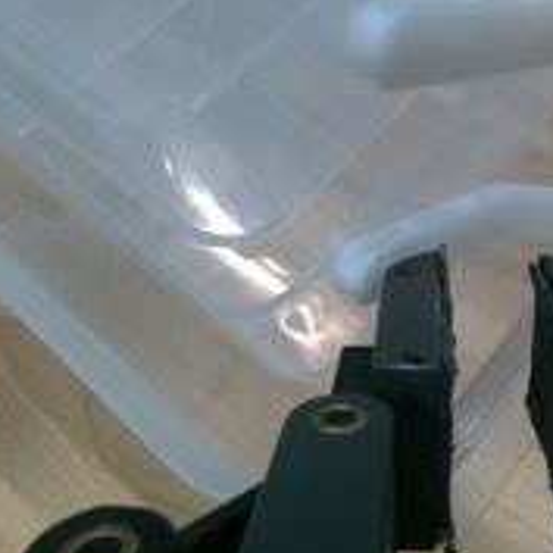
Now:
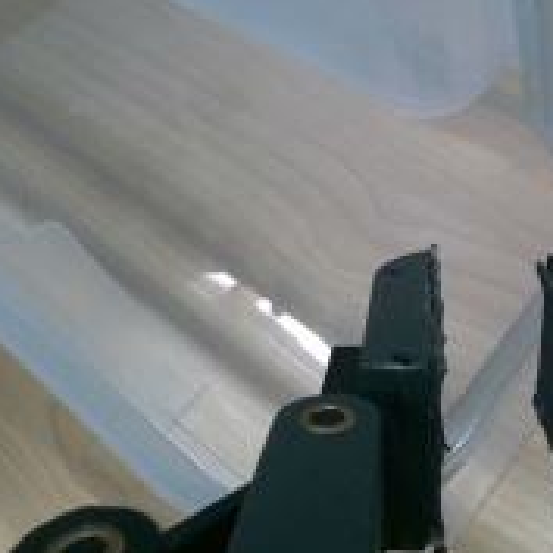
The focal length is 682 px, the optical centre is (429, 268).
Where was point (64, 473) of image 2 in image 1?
[97, 461]
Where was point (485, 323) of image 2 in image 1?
[505, 313]
